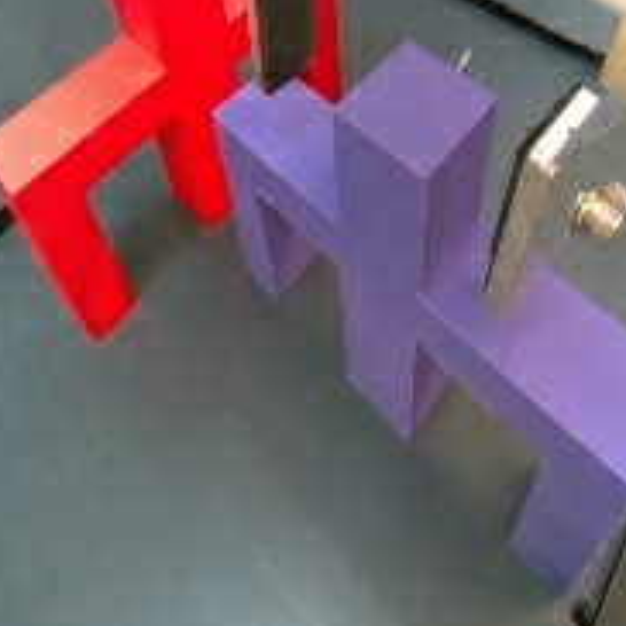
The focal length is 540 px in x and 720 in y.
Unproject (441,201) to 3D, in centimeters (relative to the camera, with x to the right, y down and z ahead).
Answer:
(3.2, -2.1, 13.1)

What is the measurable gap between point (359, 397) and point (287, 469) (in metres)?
0.034

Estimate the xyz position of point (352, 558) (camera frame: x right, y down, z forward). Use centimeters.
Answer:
(1.4, 6.2, 18.4)

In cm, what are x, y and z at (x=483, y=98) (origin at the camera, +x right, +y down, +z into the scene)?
(4.3, -4.1, 13.0)

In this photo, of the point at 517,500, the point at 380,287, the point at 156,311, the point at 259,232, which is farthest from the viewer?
the point at 156,311

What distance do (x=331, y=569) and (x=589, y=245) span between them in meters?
0.152

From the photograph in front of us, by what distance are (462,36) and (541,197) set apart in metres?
0.221

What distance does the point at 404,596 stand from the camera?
6.96 inches

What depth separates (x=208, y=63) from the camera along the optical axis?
0.707ft

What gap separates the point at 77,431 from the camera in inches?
8.53

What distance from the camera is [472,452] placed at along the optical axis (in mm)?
195

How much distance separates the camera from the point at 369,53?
12.05 inches

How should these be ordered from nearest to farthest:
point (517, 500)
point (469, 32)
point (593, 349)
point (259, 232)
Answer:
1. point (593, 349)
2. point (517, 500)
3. point (259, 232)
4. point (469, 32)

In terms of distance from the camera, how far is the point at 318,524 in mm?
191

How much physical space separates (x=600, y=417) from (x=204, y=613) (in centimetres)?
13.0

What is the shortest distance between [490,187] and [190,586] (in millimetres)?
181

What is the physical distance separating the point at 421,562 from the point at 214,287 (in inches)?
4.82

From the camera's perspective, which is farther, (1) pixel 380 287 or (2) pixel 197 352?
(2) pixel 197 352

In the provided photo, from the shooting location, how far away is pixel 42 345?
237mm

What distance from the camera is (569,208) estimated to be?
11.6 centimetres

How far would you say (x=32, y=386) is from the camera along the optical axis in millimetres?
228

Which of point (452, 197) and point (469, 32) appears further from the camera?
point (469, 32)

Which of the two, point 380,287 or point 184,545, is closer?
point 380,287
